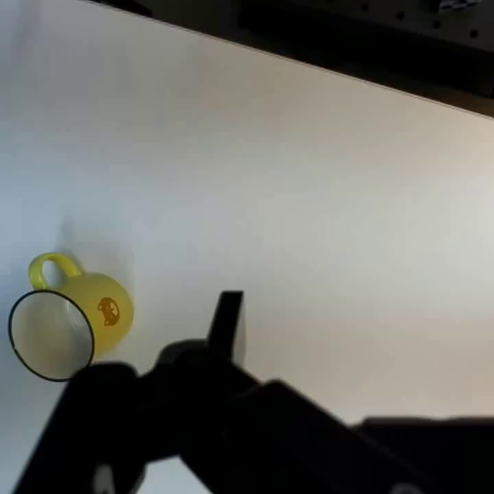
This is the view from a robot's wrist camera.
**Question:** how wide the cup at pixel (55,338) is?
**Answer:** 4.1 in

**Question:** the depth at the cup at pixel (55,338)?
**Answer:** 22.0 in

